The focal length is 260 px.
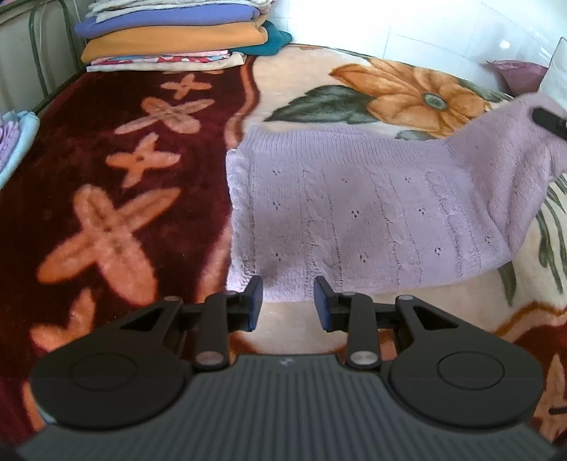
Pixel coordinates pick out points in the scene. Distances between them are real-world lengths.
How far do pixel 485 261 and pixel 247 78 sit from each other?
1.647 ft

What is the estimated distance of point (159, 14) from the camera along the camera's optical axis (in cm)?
38.6

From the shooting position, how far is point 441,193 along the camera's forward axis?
23.3cm

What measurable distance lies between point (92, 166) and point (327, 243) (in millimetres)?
302

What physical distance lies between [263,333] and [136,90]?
0.478 m

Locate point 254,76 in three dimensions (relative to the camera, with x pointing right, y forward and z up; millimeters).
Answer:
(-68, 480, 288)

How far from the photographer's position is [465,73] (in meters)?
0.714

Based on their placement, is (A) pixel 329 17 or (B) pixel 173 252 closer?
(B) pixel 173 252

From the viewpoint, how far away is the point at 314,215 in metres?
0.224

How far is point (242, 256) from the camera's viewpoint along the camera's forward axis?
0.195 meters

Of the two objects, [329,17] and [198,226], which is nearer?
[198,226]

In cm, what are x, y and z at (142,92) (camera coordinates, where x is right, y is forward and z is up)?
(-27.6, 40.4, 23.8)

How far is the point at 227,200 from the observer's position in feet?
0.859

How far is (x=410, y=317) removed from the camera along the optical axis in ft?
0.253

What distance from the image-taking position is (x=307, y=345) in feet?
0.561

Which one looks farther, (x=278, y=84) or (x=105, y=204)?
(x=278, y=84)

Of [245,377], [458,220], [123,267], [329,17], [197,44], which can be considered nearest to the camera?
[245,377]

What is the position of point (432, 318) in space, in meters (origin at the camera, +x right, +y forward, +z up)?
(0.050, 0.077, -0.035)

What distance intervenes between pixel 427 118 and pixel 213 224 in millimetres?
484

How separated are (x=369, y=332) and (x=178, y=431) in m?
0.059

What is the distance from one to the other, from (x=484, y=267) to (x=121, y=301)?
12.49 inches

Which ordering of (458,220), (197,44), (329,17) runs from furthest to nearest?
(329,17) > (197,44) > (458,220)

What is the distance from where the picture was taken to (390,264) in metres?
0.202
